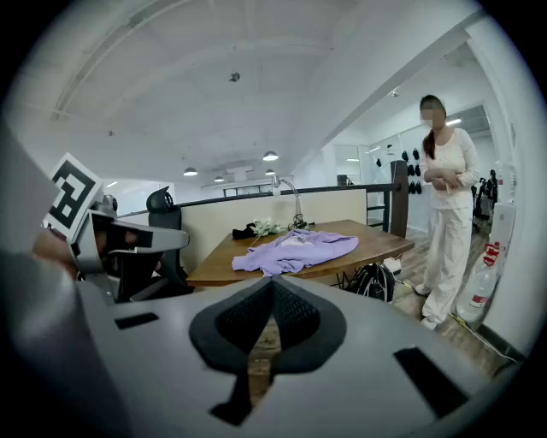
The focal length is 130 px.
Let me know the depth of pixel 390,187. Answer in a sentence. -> The camera is separated from pixel 390,187 by 41.5 in.
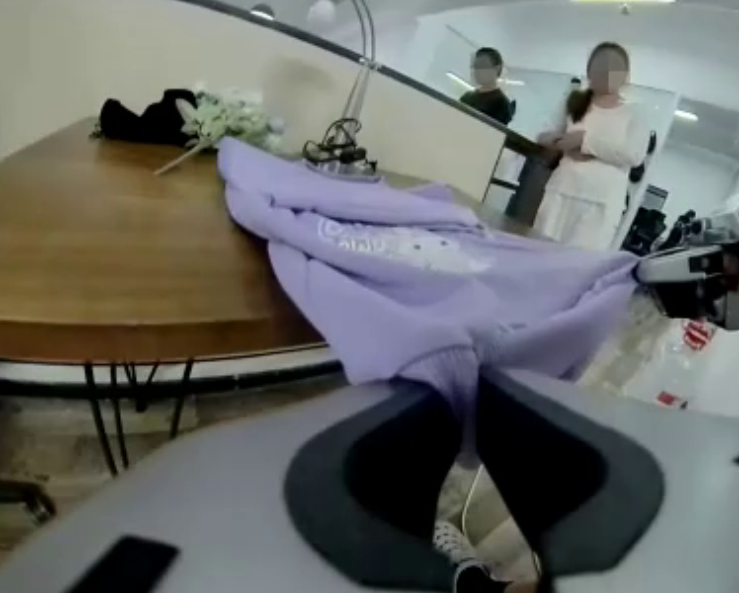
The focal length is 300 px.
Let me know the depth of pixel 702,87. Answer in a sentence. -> The camera is separated from pixel 702,87 by 47.0 in.
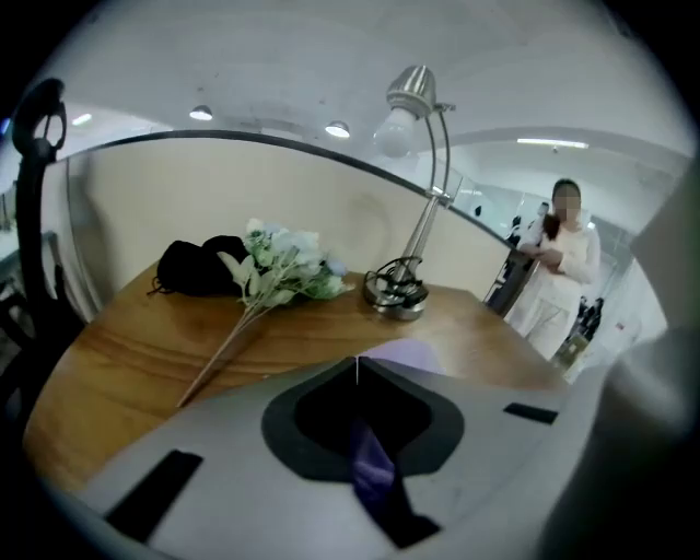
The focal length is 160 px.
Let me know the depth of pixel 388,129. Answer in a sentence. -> The camera is separated from pixel 388,129 by 5.8 in.
